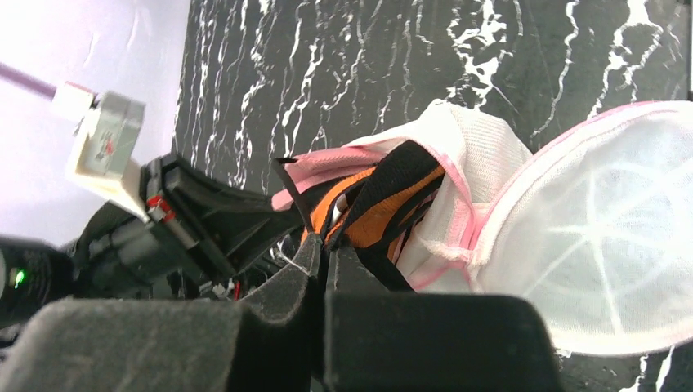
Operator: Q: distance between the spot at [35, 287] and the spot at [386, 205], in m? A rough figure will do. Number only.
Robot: 0.20
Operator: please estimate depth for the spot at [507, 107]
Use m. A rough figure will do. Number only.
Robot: 0.28
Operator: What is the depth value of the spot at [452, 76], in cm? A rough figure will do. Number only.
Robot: 32
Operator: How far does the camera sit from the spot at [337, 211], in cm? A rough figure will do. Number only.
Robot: 14
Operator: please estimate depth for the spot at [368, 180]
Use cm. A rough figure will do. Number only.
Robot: 14
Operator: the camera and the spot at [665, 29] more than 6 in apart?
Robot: yes
